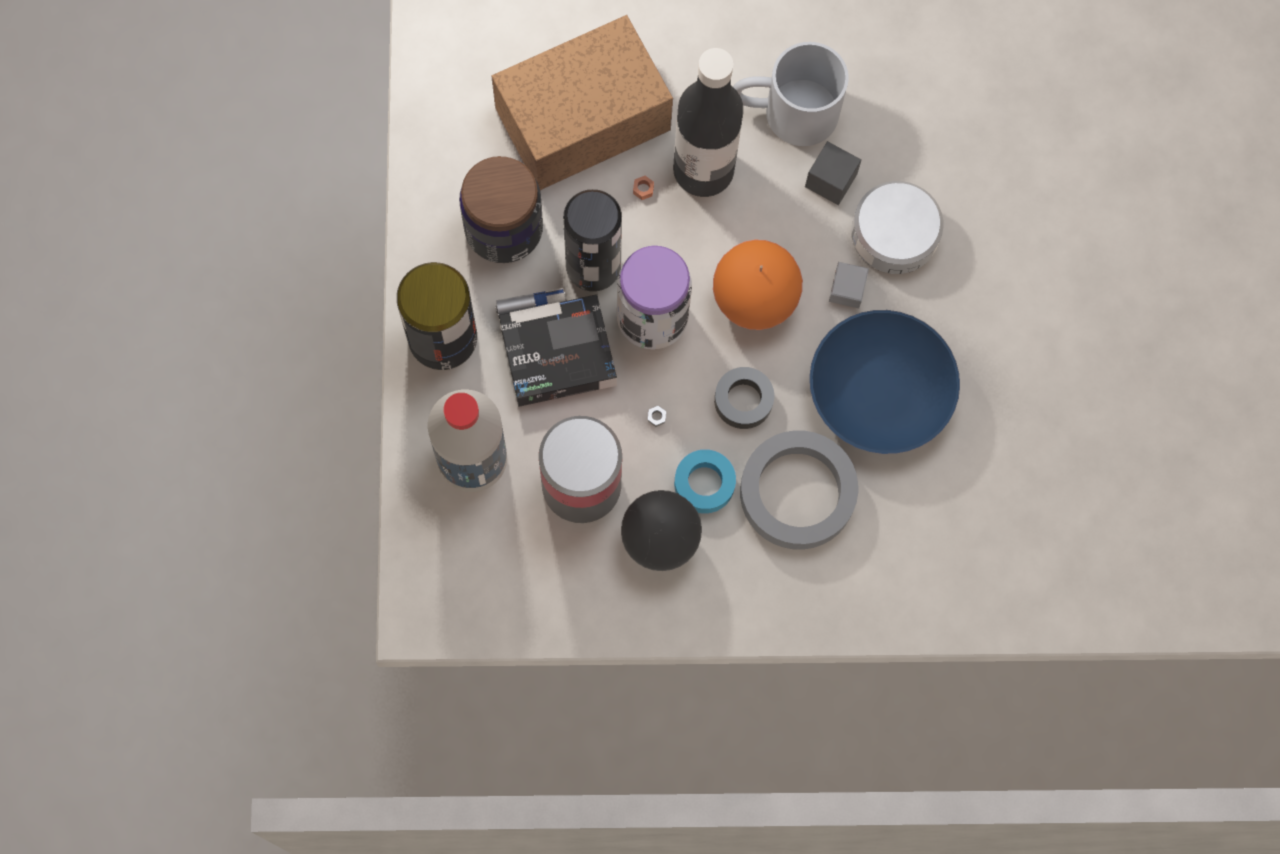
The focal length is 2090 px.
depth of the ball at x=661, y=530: 1.86 m
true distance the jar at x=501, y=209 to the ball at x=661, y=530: 0.33 m
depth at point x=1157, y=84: 2.07 m
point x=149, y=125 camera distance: 2.78 m
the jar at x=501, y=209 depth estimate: 1.92 m
